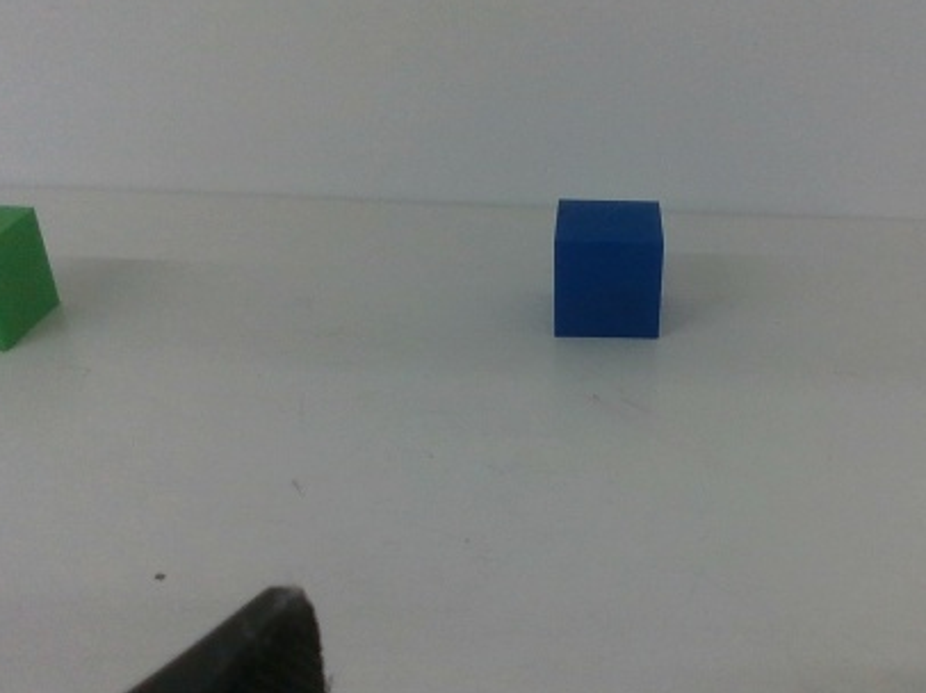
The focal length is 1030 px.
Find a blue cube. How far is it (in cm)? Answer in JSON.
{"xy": [607, 231], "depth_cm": 47.7}
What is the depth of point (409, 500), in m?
0.386
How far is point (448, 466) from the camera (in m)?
0.405
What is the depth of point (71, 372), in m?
0.462
